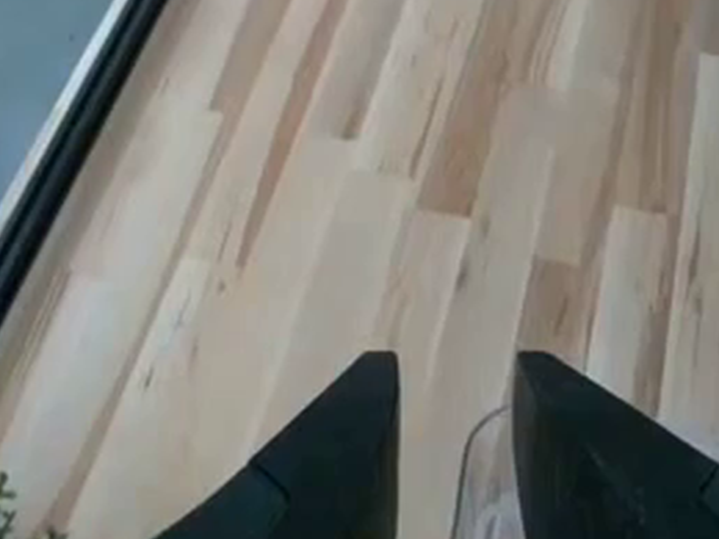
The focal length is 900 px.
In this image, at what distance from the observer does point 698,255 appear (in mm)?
561

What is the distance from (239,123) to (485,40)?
19.3cm

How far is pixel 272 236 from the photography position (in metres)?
0.59

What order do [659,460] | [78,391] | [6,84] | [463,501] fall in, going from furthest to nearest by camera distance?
[6,84], [78,391], [463,501], [659,460]

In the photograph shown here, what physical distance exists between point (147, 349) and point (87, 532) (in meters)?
0.11

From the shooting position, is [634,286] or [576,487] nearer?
[576,487]

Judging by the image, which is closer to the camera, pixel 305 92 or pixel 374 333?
pixel 374 333

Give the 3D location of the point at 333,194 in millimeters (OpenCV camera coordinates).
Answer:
(-17, -51, 606)

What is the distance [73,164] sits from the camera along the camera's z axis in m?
0.63

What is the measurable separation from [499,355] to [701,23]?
31.0 cm

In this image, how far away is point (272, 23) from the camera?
0.69 meters

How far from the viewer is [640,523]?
6.7cm

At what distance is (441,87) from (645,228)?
0.585 ft

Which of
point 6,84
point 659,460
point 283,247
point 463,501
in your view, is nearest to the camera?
point 659,460

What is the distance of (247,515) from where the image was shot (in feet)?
0.22

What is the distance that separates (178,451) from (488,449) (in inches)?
7.07

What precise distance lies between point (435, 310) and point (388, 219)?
74 mm

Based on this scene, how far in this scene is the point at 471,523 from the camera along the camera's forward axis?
494 millimetres

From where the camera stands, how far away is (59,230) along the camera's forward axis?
608 mm

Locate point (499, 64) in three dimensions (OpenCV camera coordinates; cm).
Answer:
(10.2, -15.0, 64.9)

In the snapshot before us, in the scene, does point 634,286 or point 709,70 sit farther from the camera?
point 709,70

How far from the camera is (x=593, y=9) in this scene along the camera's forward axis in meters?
0.67

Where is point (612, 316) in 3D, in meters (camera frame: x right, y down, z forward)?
(0.155, 0.029, 0.546)
